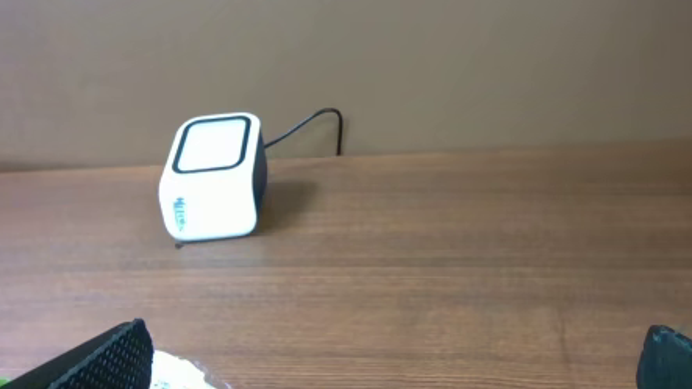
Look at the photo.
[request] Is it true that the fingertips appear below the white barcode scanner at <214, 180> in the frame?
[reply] Yes.
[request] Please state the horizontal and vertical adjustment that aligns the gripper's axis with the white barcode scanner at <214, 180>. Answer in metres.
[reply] 0.171 metres left, 0.140 metres down.
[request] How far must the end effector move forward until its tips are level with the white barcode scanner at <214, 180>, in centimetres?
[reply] About 34.9 centimetres.
